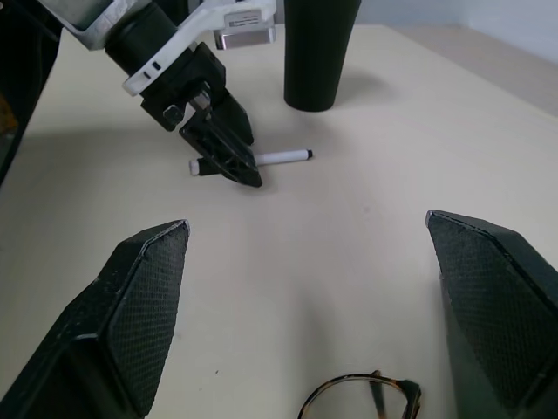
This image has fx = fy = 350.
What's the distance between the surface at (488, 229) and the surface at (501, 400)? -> About 0.035 metres
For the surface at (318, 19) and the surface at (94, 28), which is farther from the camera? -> The surface at (318, 19)
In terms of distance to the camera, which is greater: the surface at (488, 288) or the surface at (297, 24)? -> The surface at (297, 24)
